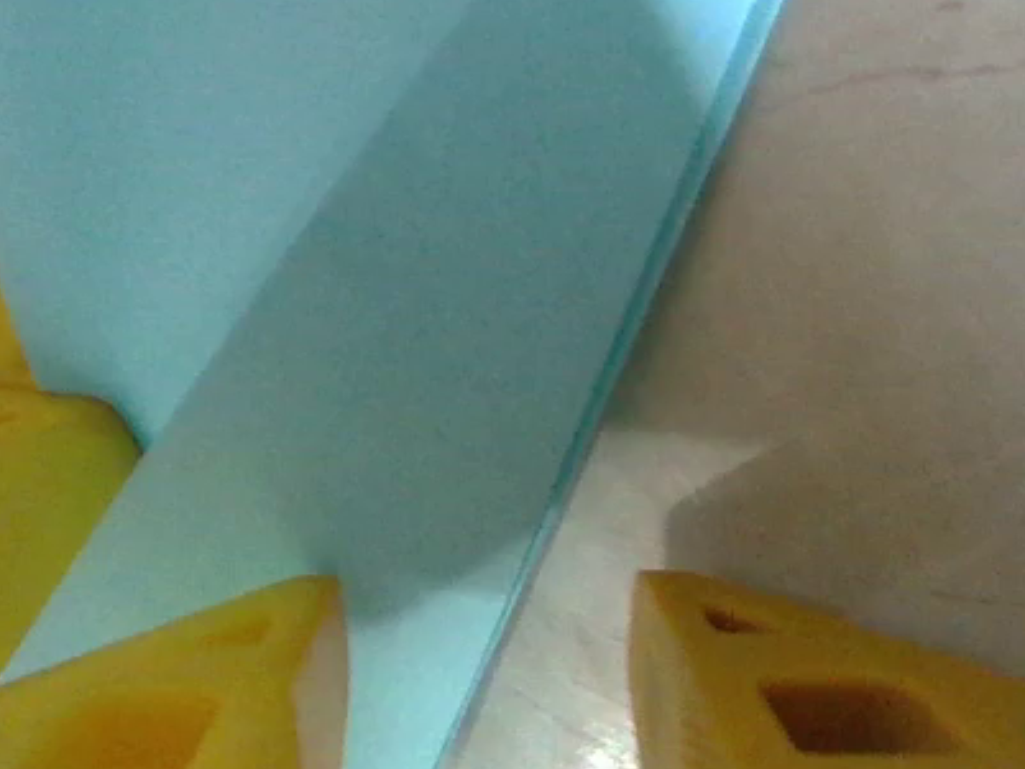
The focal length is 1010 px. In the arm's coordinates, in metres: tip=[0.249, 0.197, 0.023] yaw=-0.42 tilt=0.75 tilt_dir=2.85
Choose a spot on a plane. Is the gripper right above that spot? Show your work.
Plane: pixel (407, 300)
Going straight down, the gripper lands at: (485, 629)
Gap right in the picture ≈ -0.008 m
Gap up in the picture ≈ 0.033 m
Picture right, in the arm's axes = (cos(yaw), sin(yaw)) = (cos(-0.42), sin(-0.42)) = (0.913, -0.408)
Picture up, in the arm's axes = (-sin(yaw), cos(yaw)) = (0.408, 0.913)
Move = gap right × picture right + gap up × picture up = -0.008 × (0.913, -0.408) + 0.033 × (0.408, 0.913) = (0.006, 0.033) m
Target = tip + move = (0.249, 0.197) + (0.006, 0.033) = (0.255, 0.230) m
Distance to move = √(0.006² + 0.033²) = 0.034 m
Lined up (within 0.02 m)? 0.034 ≥ 0.02, so no
